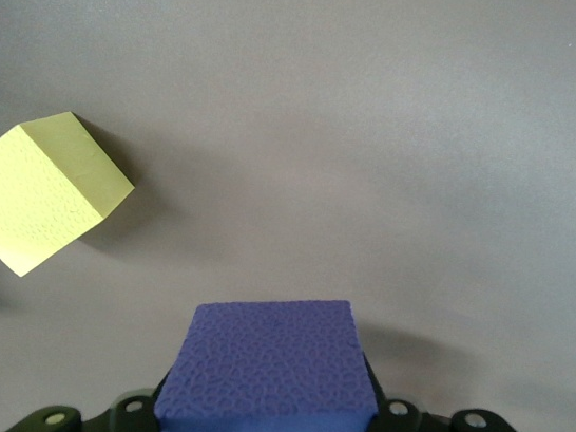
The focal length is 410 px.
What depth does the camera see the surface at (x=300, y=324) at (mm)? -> ~138 mm
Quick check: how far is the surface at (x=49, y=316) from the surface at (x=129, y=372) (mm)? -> ~75 mm
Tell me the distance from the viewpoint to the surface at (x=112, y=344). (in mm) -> ~319 mm
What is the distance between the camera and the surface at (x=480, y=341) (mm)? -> ~342 mm
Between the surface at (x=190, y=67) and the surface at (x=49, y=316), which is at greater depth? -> the surface at (x=49, y=316)
